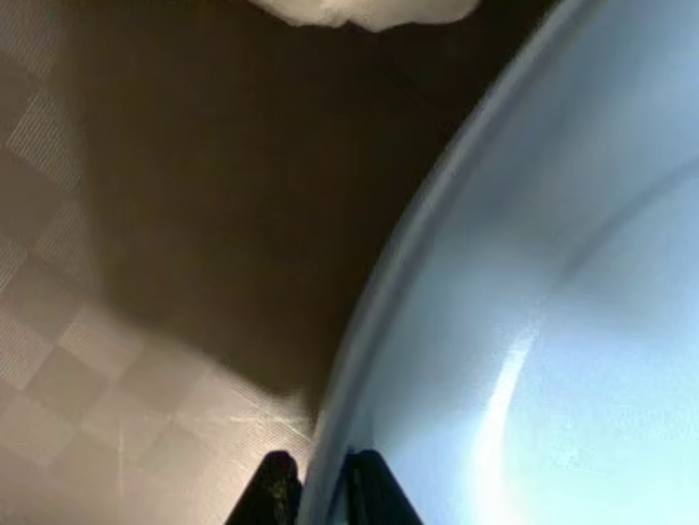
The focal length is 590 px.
Operator: If I'm looking through this camera, how far away is point [71, 500]?
Robot: 114 millimeters
Operator: camera to point [216, 375] distance pls
Robot: 108 millimeters
Operator: Point [496, 133] — depth?
Robot: 93 millimeters
Operator: Give me the range from the camera to point [478, 169].
Robot: 94 millimeters
